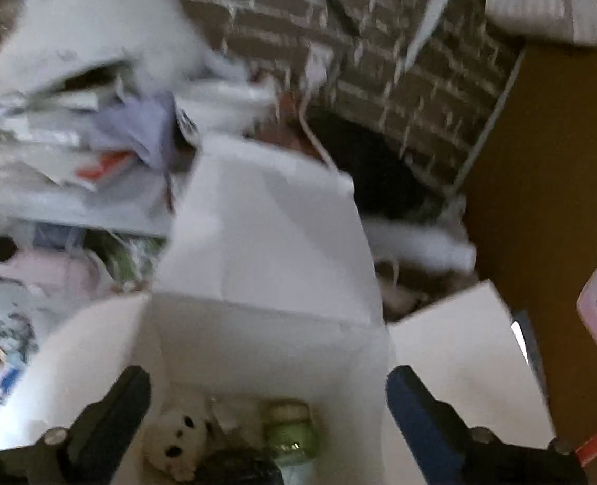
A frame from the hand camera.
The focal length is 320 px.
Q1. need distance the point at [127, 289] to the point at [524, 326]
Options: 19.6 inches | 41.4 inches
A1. 19.6 inches

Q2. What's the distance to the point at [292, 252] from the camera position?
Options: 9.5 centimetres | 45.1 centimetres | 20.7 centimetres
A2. 20.7 centimetres

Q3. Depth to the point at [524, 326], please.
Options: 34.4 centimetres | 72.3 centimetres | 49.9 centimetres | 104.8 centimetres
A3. 34.4 centimetres

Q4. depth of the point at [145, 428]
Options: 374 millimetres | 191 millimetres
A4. 191 millimetres

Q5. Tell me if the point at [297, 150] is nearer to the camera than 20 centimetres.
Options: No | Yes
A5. No

